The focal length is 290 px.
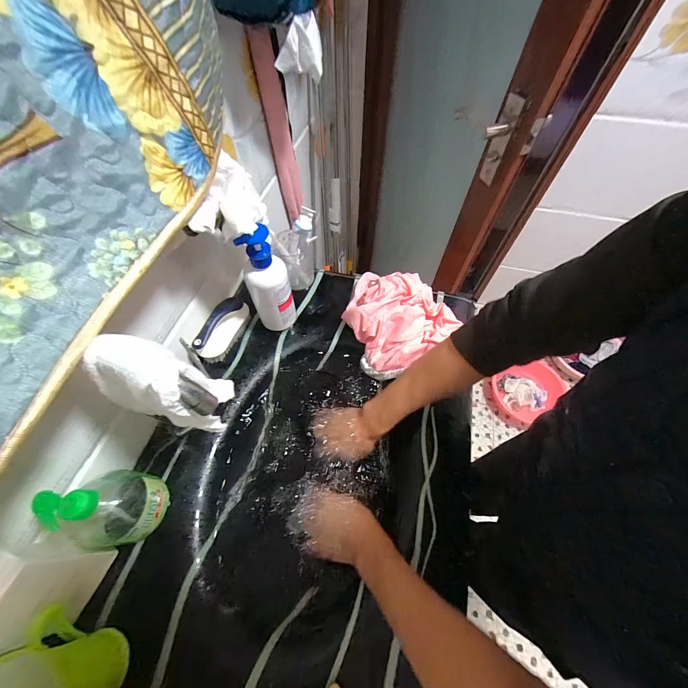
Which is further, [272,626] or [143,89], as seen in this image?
[272,626]

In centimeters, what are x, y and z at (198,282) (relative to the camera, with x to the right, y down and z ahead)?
(-24.9, -10.4, 49.7)

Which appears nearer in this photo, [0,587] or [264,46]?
[0,587]

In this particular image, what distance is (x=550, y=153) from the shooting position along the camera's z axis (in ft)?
3.160

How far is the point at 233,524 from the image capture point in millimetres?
436

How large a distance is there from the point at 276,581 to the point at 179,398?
1.077 feet

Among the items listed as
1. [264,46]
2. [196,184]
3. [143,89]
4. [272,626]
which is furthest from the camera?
[264,46]

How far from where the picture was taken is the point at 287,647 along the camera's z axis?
0.371m

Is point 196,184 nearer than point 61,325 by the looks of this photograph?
No

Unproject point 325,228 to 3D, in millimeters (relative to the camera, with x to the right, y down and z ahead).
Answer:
(-71, -452, 1137)

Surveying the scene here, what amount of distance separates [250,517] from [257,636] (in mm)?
136

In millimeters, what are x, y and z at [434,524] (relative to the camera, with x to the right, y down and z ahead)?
(137, 274, 440)

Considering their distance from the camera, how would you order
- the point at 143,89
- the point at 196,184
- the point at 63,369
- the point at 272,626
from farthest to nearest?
1. the point at 272,626
2. the point at 196,184
3. the point at 143,89
4. the point at 63,369

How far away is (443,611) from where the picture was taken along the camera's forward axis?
1.003 feet

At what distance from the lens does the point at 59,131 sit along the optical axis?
0.821 ft

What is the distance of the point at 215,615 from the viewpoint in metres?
0.380

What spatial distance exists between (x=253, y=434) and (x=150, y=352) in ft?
0.854

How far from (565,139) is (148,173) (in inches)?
47.96

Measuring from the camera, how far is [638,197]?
1.126m

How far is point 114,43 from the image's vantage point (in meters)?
0.259

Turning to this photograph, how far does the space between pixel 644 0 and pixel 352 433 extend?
1168 mm

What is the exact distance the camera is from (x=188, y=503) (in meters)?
0.432

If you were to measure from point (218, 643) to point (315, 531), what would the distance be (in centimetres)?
16.6
